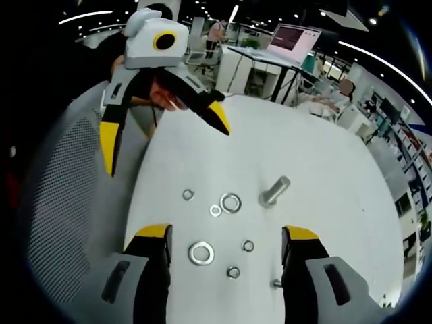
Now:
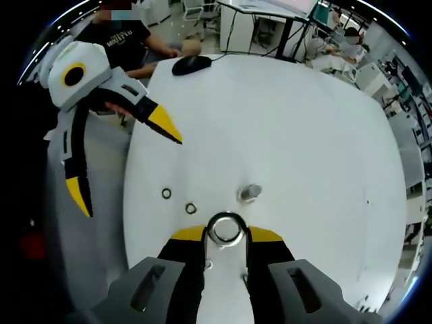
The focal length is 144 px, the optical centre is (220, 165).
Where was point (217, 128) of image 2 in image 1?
[235, 145]
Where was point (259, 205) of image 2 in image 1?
[280, 208]
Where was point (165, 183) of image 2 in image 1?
[187, 185]
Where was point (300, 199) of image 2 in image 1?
[310, 204]
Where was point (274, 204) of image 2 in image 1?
[290, 207]
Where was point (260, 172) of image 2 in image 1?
[274, 181]
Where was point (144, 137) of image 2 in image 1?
[165, 143]
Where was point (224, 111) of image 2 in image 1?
[239, 134]
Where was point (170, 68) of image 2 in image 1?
hidden
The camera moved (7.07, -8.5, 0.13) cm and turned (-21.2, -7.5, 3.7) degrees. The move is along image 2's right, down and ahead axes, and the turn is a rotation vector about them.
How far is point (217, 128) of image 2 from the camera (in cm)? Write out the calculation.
In image 1: (235, 145)
Lens distortion: small
With the camera's turn undone = (235, 145) rotated by (21.2, 7.5, -3.7) degrees = (255, 82)
Shift in y = 82 - 128 = -46 px
Pixels from centre = 82 - 165 = -83 px
Depth = (focal length × move down - pixels from centre × move ahead) / shift = (144 × (-8.5) - (-83) × 0.13) / (-46) = (-1224 - (-10.79)) / (-46) = -1213.21 / (-46) = 26.4 cm
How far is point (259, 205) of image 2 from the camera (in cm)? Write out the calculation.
In image 1: (280, 208)
Lens distortion: too large to triangulate
Estimated depth ≈ 22.8 cm
